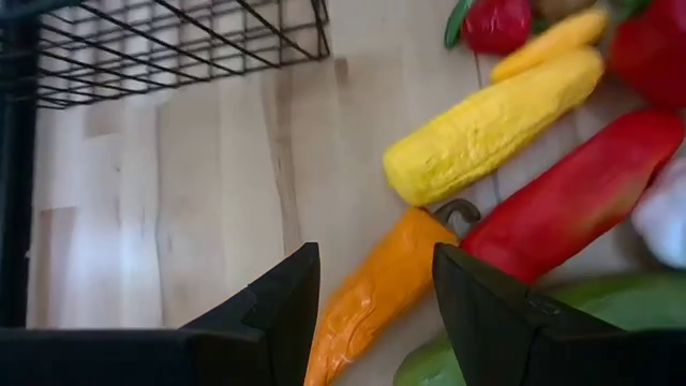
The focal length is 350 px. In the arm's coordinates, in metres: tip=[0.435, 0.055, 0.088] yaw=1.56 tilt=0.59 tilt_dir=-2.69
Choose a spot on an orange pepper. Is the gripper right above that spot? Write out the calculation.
Orange pepper: pixel (369, 300)
Where the gripper would land: (405, 256)
Gap right in the image ≈ -0.019 m
Gap up in the image ≈ -0.021 m
Image right, in the arm's axes = (cos(yaw), sin(yaw)) = (cos(1.56), sin(1.56)) = (0.011, 1.000)
Image up, in the arm's axes = (-sin(yaw), cos(yaw)) = (-1.000, 0.011)
Move = gap right * image right + gap up * image up = -0.019 * (0.011, 1.000) + (-0.021) * (-1.000, 0.011) = (0.021, -0.019) m
Target = tip + move = (0.435, 0.055) + (0.021, -0.019) = (0.456, 0.036) m
Distance to move = sqrt(0.021^2 + (-0.019)^2) = 0.028 m
Lined up (within 0.02 m)? 0.028 >= 0.02, so no
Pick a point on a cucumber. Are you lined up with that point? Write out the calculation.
Cucumber: pixel (616, 301)
Where the gripper would land: (405, 256)
Gap right in the image ≈ 0.087 m
Gap up in the image ≈ -0.019 m
Image right, in the arm's axes = (cos(yaw), sin(yaw)) = (cos(1.56), sin(1.56)) = (0.011, 1.000)
Image up, in the arm's axes = (-sin(yaw), cos(yaw)) = (-1.000, 0.011)
Move = gap right * image right + gap up * image up = 0.087 * (0.011, 1.000) + (-0.019) * (-1.000, 0.011) = (0.020, 0.087) m
Target = tip + move = (0.435, 0.055) + (0.020, 0.087) = (0.455, 0.142) m
Distance to move = sqrt(0.020^2 + 0.087^2) = 0.089 m
Lined up (within 0.02 m)? 0.089 >= 0.02, so no
